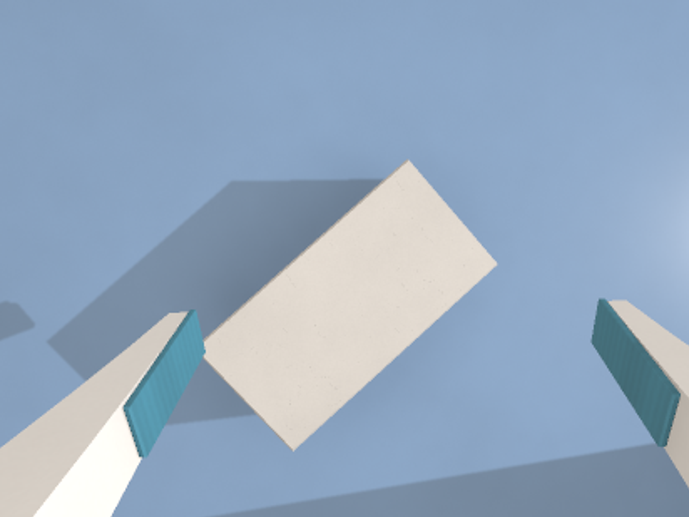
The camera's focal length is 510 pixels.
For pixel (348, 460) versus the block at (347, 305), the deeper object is pixel (348, 460).
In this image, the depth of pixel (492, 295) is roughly 23 cm.
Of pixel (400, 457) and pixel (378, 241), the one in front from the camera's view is pixel (378, 241).
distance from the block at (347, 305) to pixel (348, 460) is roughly 9 cm
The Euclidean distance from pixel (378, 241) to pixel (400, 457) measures 11 cm.
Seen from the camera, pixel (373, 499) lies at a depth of 23 cm.
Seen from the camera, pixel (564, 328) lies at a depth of 23 cm.
